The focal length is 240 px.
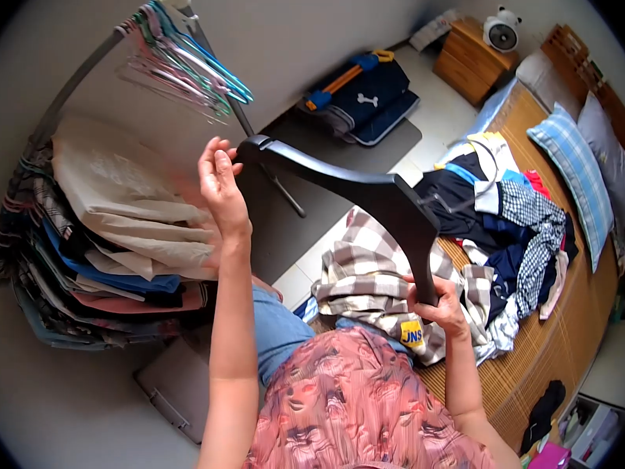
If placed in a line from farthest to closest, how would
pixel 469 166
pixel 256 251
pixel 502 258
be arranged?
pixel 256 251, pixel 469 166, pixel 502 258

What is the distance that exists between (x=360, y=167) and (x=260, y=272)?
0.720m

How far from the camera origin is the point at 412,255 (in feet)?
0.810

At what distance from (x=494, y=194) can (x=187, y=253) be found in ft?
2.677

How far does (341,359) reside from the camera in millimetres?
356

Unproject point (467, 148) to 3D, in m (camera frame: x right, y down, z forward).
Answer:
(0.502, -0.280, 0.622)

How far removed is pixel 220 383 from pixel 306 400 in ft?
0.393

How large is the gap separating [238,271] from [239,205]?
0.272ft

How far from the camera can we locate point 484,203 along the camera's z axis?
551 mm

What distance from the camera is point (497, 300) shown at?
1.667 feet

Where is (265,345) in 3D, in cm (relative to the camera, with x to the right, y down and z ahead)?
(-10.5, 24.9, 49.3)

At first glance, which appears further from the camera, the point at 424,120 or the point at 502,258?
the point at 424,120

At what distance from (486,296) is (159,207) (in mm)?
834

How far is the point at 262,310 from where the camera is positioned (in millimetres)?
563

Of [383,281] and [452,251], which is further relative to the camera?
[452,251]

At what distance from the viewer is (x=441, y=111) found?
1.128 m

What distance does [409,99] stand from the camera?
1124mm

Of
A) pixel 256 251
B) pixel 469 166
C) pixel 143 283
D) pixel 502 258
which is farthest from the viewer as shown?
pixel 256 251

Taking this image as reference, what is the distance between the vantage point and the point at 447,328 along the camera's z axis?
11.95 inches

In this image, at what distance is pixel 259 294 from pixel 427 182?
22.57 inches

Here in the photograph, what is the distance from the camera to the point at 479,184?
1.869 ft

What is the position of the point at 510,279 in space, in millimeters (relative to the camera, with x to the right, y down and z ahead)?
(584, 131, 518)

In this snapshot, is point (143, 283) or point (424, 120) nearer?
point (143, 283)
